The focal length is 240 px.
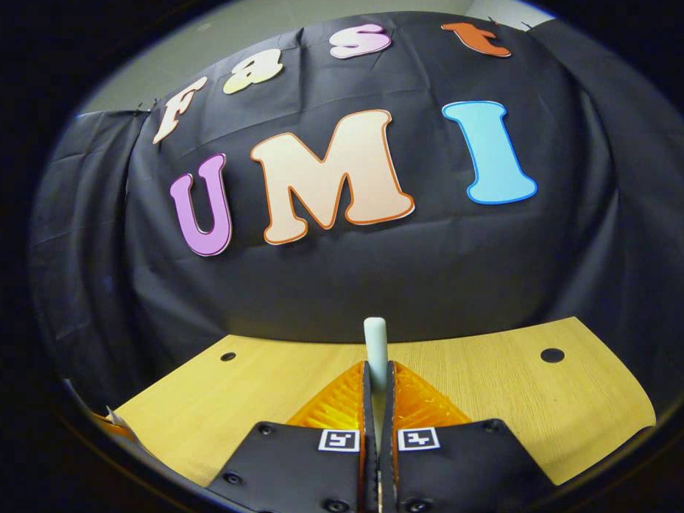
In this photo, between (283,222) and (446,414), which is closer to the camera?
(446,414)

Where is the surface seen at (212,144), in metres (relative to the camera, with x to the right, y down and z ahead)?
(-0.429, -0.397, 0.587)

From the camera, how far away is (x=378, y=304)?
0.574m

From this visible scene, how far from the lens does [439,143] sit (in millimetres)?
462

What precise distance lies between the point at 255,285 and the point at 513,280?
69.0 centimetres

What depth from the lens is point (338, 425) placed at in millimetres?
70

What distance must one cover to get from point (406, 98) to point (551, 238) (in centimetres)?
54.2

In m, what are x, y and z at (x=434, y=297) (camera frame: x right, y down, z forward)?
(0.221, 0.113, 0.528)

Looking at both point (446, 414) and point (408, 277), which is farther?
point (408, 277)

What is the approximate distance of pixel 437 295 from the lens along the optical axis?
52.5 centimetres

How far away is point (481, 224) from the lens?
45.9 cm

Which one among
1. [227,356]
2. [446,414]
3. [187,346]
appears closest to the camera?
[446,414]

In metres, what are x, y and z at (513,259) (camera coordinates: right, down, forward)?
(0.398, 0.005, 0.447)

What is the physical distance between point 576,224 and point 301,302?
782 mm

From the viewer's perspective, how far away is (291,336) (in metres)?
0.676

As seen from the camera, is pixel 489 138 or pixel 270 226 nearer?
pixel 489 138

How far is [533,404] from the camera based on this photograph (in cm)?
21.2

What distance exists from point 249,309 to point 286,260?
0.228 metres

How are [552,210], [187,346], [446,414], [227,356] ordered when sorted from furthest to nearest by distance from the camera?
[187,346], [227,356], [552,210], [446,414]

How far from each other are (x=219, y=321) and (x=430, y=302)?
0.677m

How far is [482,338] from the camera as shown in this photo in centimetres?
46.8

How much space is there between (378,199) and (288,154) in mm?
268

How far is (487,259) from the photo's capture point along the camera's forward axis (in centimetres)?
46.9
